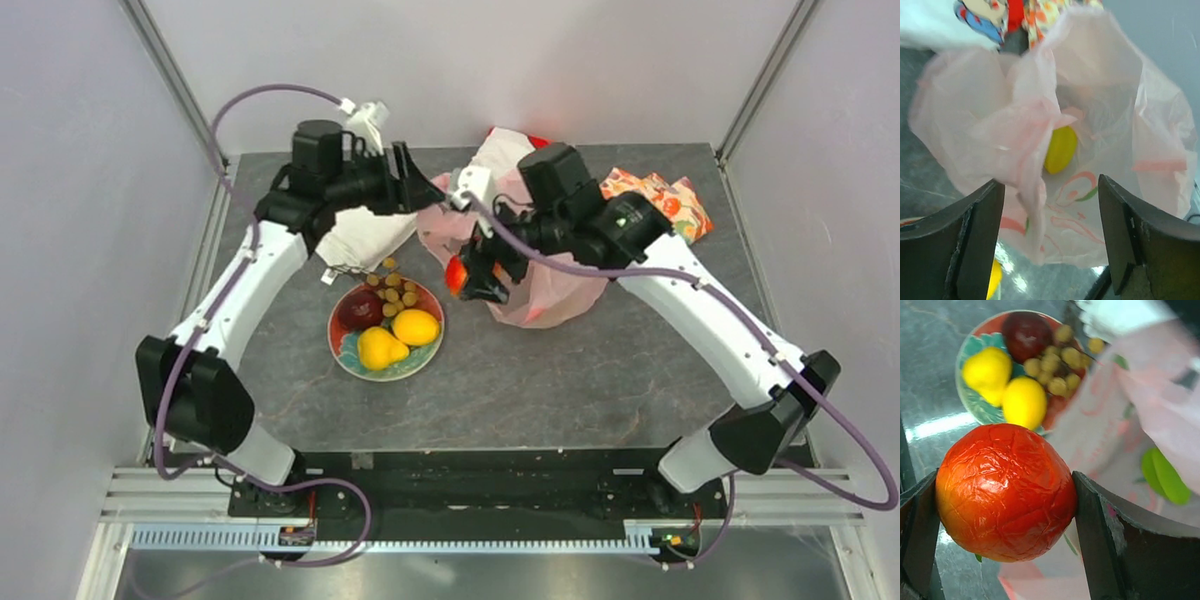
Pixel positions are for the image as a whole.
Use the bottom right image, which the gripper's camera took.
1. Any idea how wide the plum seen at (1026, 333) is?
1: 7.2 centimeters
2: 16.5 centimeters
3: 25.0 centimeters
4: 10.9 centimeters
1: 7.2 centimeters
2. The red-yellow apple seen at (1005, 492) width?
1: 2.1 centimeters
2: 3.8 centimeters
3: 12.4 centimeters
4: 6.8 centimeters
4: 6.8 centimeters
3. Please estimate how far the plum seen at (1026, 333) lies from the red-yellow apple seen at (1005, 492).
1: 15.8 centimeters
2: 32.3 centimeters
2: 32.3 centimeters
